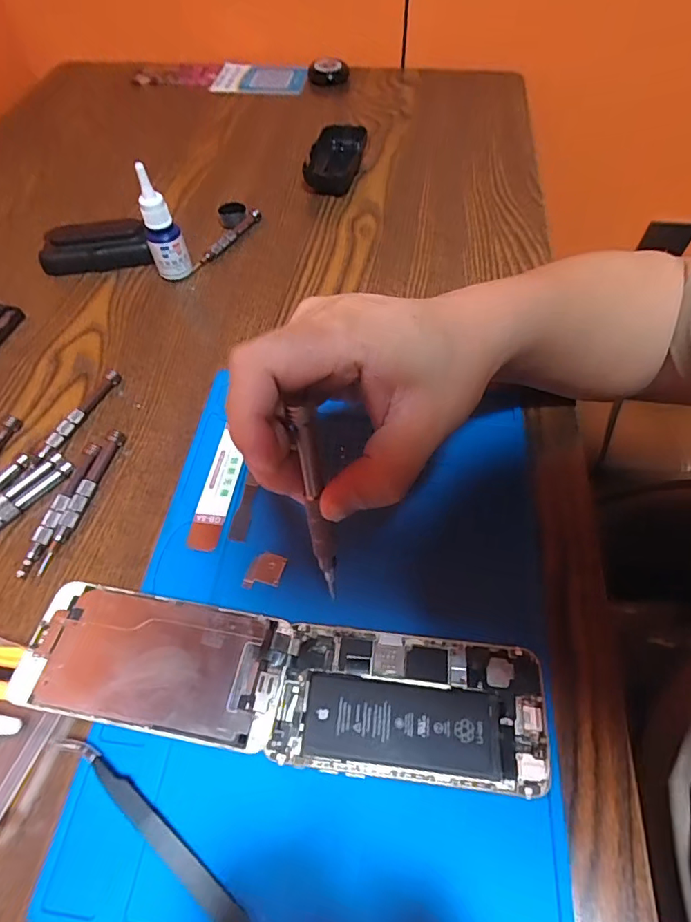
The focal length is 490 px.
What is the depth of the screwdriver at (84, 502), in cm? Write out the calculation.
Opposite edges: (119, 431), (36, 576)
Physical size across the view: about 10.9 cm
Size in the image = sqrt((119 - 36)^2 + (576 - 431)^2) = 167 px
Depth = focal length * physical size / size in the image = 490 * 10.9 / 167 = 32.0 cm
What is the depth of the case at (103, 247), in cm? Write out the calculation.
Opposite edges: (38, 253), (146, 243)
Physical size across the view: about 10.2 cm
Size in the image = sqrt((146 - 38)^2 + (253 - 243)^2) = 108 px
Depth = focal length * physical size / size in the image = 490 * 10.2 / 108 = 46.3 cm
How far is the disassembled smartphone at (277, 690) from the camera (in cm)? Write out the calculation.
Opposite edges: (19, 656), (547, 736)
Physical size across the view: about 27.4 cm
Size in the image = sqrt((547 - 19)^2 + (736 - 656)^2) = 534 px
Depth = focal length * physical size / size in the image = 490 * 27.4 / 534 = 25.1 cm
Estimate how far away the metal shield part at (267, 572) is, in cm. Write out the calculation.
Opposite edges: (242, 585), (286, 559)
Physical size across the view: about 3.0 cm
Size in the image = sqrt((286 - 242)^2 + (585 - 559)^2) = 51 px
Depth = focal length * physical size / size in the image = 490 * 3.0 / 51 = 28.8 cm
